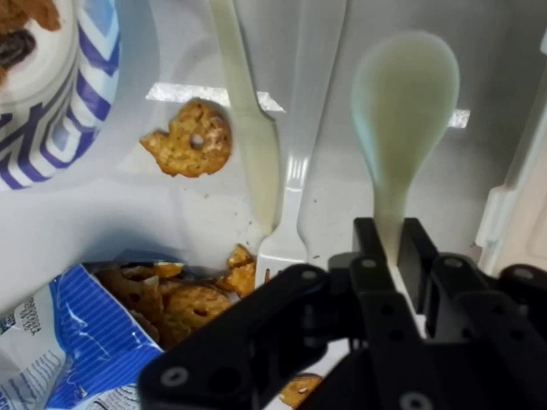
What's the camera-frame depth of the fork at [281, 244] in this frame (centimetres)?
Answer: Around 22.5 centimeters.
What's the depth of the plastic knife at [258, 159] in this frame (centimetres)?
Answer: Around 20.2 centimeters.
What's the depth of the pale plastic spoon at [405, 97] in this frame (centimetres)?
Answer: Around 14.5 centimeters.
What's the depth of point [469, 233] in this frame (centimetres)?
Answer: Around 21.5 centimeters.
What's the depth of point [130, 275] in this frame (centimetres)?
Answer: Around 23.6 centimeters.
